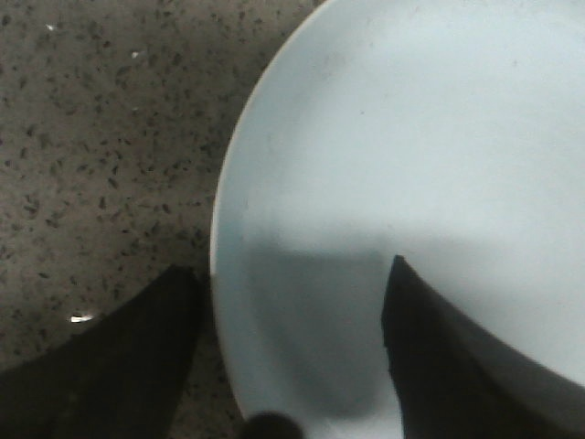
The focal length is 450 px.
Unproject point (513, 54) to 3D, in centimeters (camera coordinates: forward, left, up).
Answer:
(14.9, -7.2, 4.8)

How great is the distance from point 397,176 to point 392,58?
0.037m

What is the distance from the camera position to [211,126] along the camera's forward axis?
13.6 cm

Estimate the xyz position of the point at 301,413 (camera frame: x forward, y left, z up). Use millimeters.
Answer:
(129, -2, -61)

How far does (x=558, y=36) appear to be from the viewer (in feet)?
0.485

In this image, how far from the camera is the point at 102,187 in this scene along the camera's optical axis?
0.424 ft

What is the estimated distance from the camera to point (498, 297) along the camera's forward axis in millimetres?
144

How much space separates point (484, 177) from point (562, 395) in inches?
3.58

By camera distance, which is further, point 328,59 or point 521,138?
point 521,138

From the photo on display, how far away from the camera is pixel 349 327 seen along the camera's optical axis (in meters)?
0.137

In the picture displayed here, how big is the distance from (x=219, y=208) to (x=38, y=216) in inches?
2.01

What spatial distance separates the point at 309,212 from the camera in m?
0.136

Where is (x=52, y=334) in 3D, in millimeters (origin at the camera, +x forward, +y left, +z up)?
(124, 66, -37)

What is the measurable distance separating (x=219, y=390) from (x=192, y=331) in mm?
23

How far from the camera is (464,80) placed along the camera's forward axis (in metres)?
0.147

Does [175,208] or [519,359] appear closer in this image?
[519,359]

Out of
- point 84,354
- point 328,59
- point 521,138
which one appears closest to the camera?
point 84,354

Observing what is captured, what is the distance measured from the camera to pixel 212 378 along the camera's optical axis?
5.08 inches

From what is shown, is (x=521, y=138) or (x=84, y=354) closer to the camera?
(x=84, y=354)

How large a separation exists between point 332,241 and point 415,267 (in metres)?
0.028

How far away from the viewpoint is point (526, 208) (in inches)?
5.84

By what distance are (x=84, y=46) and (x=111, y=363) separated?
9.6 cm

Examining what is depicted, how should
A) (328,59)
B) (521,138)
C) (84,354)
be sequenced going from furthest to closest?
1. (521,138)
2. (328,59)
3. (84,354)
